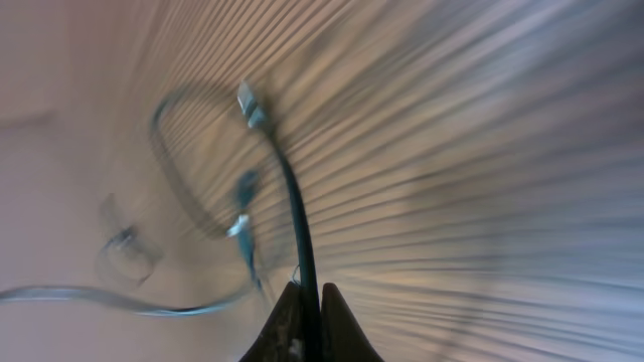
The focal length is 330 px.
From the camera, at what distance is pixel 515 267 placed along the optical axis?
0.123m

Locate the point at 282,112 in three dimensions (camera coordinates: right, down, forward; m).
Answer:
(-0.020, -0.037, 0.179)

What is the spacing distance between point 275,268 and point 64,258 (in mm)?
738

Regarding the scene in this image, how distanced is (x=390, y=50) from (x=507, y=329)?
12.4cm

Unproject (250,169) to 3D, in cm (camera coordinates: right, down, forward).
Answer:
(-4.7, -0.7, 22.3)

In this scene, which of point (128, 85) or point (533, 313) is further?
point (128, 85)

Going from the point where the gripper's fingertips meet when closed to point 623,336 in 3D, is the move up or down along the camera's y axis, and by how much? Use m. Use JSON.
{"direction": "down", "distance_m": 0.017}

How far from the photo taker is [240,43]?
7.10 inches

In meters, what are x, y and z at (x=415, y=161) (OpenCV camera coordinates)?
(0.040, -0.007, 0.135)

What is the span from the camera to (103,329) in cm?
75.6

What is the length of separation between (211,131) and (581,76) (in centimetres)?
21.2

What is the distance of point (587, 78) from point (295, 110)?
0.392 feet

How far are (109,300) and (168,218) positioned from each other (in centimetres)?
55.5

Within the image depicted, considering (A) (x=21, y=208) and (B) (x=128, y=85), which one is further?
(A) (x=21, y=208)

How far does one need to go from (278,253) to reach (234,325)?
0.189 meters

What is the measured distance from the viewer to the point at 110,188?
1.790 ft

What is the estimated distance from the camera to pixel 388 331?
18.9 cm

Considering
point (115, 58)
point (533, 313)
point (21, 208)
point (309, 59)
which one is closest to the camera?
point (533, 313)

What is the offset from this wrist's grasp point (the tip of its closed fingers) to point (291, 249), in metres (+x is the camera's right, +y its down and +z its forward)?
(-0.019, 0.014, 0.132)

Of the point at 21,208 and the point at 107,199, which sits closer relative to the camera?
the point at 107,199

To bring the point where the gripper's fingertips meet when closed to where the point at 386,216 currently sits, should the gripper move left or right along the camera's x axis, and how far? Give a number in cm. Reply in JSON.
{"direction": "right", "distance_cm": 3.3}

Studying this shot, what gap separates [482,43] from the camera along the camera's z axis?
4.03 inches

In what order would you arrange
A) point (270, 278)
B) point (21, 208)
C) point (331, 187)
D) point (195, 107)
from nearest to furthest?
1. point (331, 187)
2. point (195, 107)
3. point (270, 278)
4. point (21, 208)

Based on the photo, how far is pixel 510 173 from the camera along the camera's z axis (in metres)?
0.111

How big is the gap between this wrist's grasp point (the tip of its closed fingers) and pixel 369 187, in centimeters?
7.4

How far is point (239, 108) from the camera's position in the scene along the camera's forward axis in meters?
0.203

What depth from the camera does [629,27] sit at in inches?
3.16
